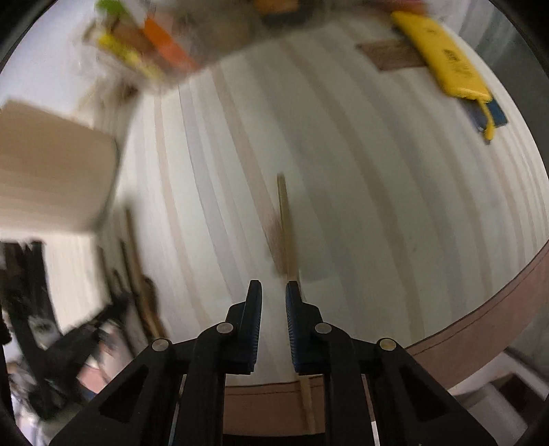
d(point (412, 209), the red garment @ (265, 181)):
not in view
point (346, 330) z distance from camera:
0.141 m
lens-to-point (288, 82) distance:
0.160 m
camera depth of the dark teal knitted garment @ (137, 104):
not in the image
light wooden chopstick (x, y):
(284, 220)
